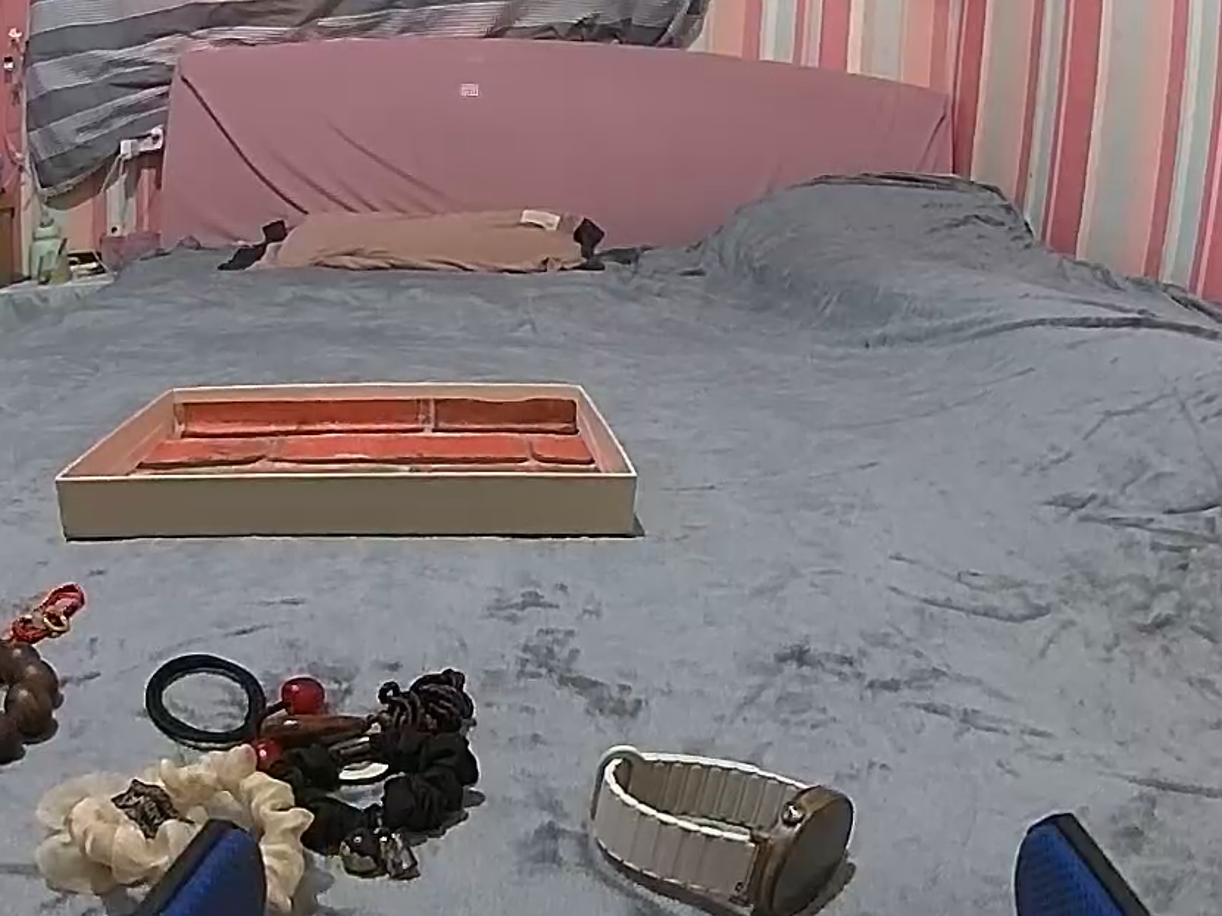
The side of the image the cream scrunchie must move toward to reach the tray at [481, 477] is the right.
In distance from the camera, the watch compared with the tray at [481, 477] is closer.
Carrying the tray at [481, 477] to the watch means a horizontal move to the right in the frame.
